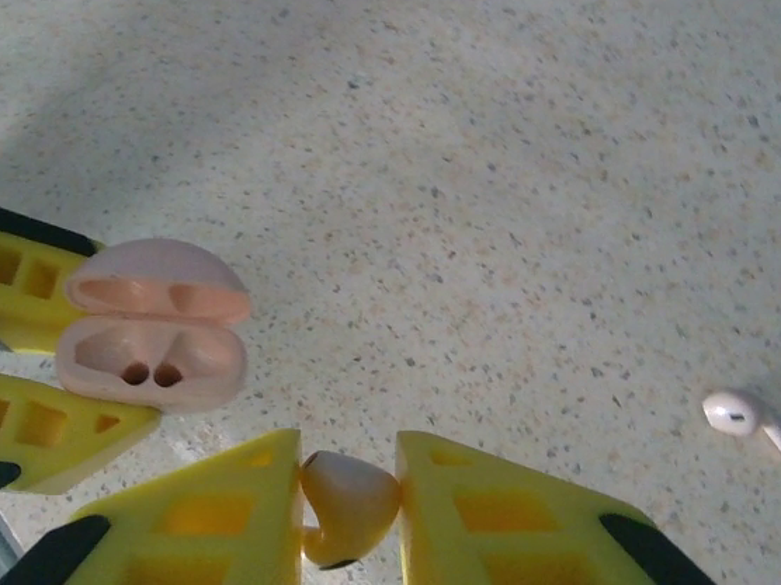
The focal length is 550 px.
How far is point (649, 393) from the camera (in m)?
0.198
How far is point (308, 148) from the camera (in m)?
0.270
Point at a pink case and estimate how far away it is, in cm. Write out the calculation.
Position in the image: (153, 345)
Edges: (145, 404), (167, 239)
Size in the image = √((167 - 145)² + (404 - 239)²) = 166 px
True size ≈ 4.3 cm
Distance from the camera = focal length · true size / size in the image = 550 · 4.3 / 166 = 14.2 cm
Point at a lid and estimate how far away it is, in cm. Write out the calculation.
Position in the image: (151, 277)
Edges: (74, 271), (244, 286)
Size in the image = √((244 - 74)² + (286 - 271)²) = 171 px
True size ≈ 4.2 cm
Distance from the camera = focal length · true size / size in the image = 550 · 4.2 / 171 = 13.5 cm
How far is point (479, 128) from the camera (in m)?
0.244
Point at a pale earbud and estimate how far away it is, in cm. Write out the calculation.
Position in the image: (735, 413)
Edges: (744, 435), (759, 400)
Size in the image = √((759 - 744)² + (435 - 400)²) = 38 px
True size ≈ 1.3 cm
Distance from the camera = focal length · true size / size in the image = 550 · 1.3 / 38 = 18.8 cm
